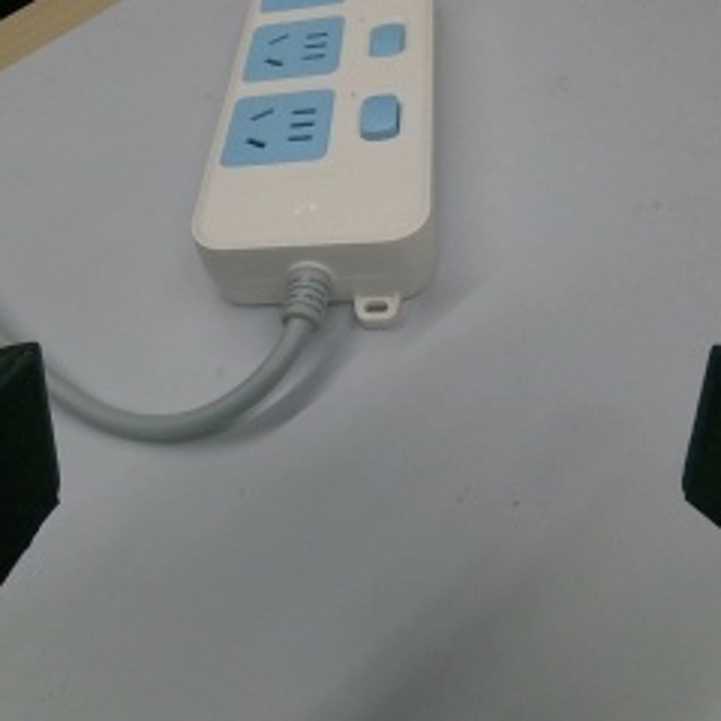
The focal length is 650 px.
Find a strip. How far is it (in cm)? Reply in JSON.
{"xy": [316, 166], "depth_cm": 19.6}
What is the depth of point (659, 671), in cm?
13.6
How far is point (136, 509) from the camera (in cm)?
17.9
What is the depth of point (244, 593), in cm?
16.1
